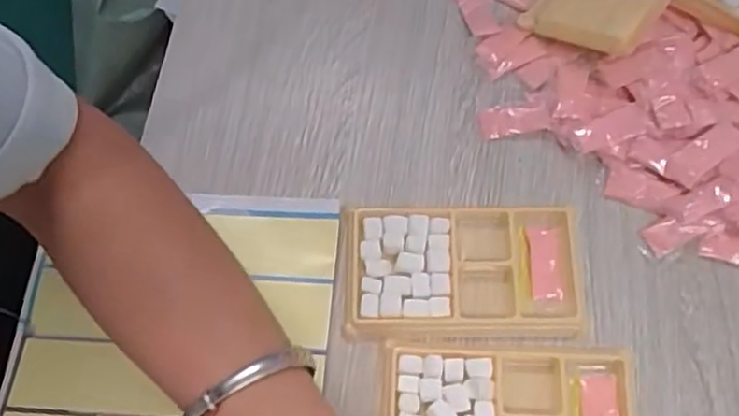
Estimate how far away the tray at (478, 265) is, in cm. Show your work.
Edge pixels: (347, 273), (578, 273)
Real size ≈ 13.3 cm
Size in the image = 578 - 347 = 231 px
Focal length ≈ 680 px
Distance from the camera = focal length * real size / size in the image = 680 * 13.3 / 231 = 39.2 cm
